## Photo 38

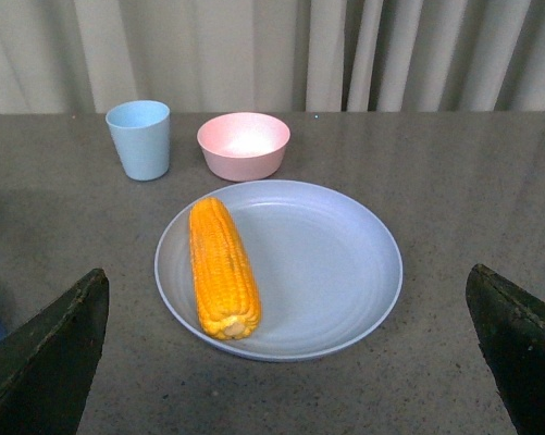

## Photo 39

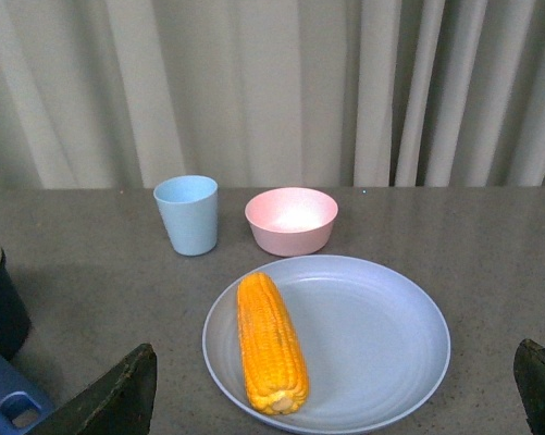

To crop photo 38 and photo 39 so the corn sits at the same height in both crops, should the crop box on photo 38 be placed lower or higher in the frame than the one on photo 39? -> higher
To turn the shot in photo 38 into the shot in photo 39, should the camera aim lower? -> no
